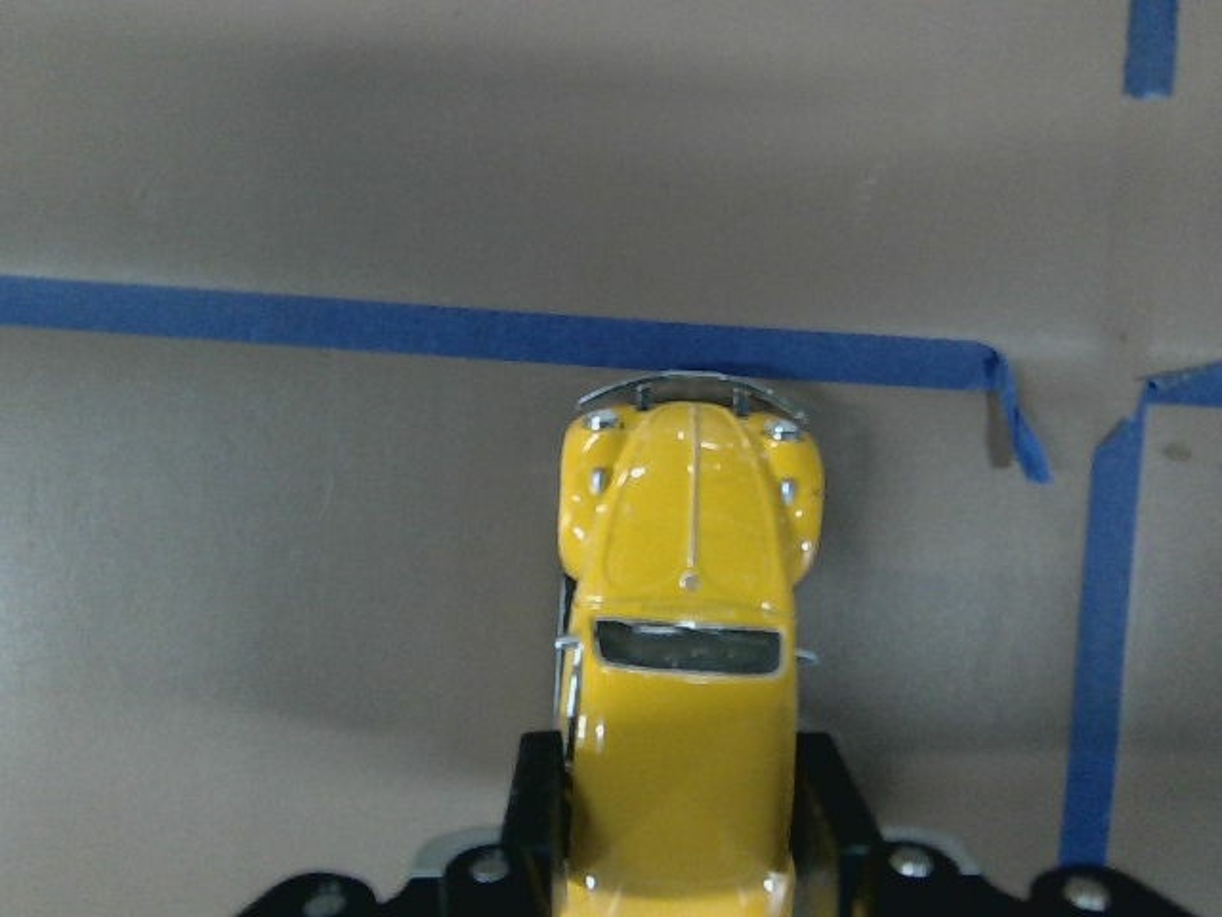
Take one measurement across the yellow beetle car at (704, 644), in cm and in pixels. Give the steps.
Actual size ≈ 4.0 cm
Opposite edges: (556, 643), (795, 646)
Size in the image = √((795 − 556)² + (646 − 643)²) = 239 px
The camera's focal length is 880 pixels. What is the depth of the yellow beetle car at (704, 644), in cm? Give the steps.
Distance = focal length × actual size / size in the image = 880 × 4.0 / 239 = 14.7 cm
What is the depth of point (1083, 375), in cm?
18.2
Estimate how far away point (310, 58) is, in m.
0.18
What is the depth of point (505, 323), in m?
0.18
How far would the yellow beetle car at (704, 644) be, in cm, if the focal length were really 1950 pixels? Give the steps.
Distance = focal length × actual size / size in the image = 1950 × 4.0 / 239 = 32.6 cm
